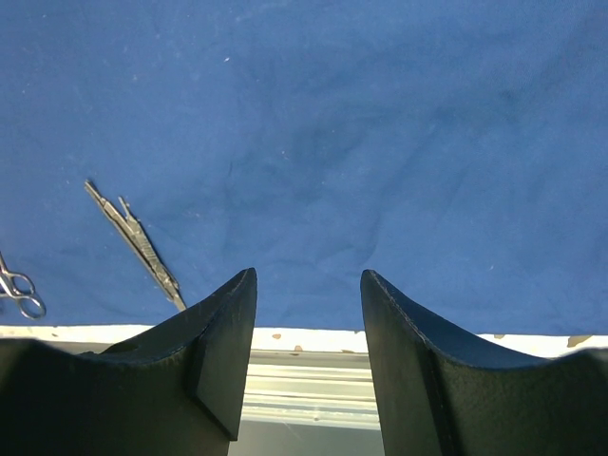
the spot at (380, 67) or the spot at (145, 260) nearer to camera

spot at (380, 67)

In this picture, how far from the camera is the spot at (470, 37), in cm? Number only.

20.6

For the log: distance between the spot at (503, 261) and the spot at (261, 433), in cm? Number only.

33.4

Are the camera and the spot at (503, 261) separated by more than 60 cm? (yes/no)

No.

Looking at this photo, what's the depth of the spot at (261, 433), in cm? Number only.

43.4

